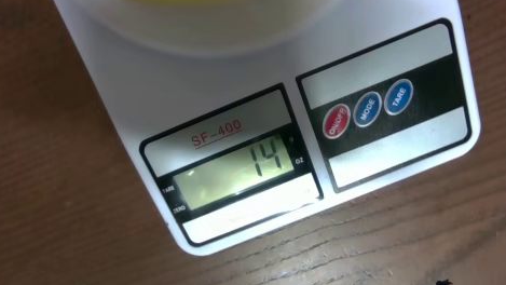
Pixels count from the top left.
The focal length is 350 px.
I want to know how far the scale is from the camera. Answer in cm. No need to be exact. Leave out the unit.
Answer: 15
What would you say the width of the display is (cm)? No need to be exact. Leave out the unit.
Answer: 2
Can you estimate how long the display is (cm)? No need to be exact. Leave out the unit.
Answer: 5
